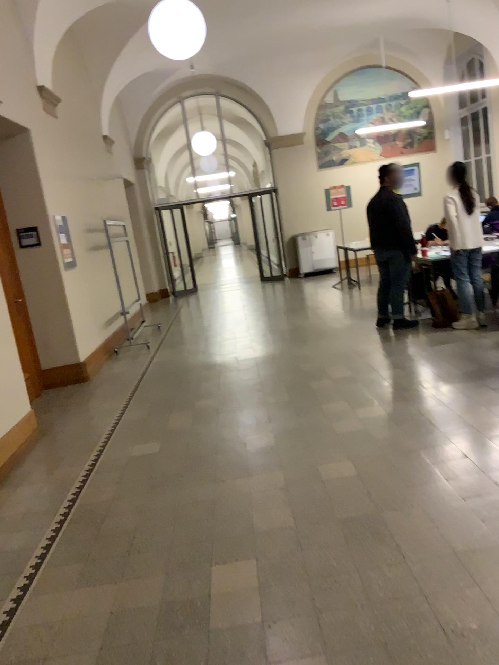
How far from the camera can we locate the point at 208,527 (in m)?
2.72

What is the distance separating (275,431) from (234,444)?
1.03ft

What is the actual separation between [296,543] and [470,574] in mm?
733

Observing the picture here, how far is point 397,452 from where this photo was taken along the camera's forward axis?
3219 millimetres

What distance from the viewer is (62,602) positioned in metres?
2.31

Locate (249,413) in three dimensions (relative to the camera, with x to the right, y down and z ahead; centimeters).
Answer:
(1, 68, 426)

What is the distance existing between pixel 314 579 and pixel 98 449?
2.19 meters

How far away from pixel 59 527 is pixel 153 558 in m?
0.69

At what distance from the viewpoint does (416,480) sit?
2.86 m

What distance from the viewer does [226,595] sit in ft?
7.20

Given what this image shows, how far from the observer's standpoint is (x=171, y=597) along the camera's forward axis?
223 cm

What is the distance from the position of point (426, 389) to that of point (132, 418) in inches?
91.7

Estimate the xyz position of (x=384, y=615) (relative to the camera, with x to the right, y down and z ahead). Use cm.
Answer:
(48, 103, 196)

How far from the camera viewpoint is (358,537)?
8.01ft

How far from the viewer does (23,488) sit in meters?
3.47

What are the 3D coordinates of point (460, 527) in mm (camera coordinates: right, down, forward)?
(918, 877, 2404)

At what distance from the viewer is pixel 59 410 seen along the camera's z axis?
4.93 metres
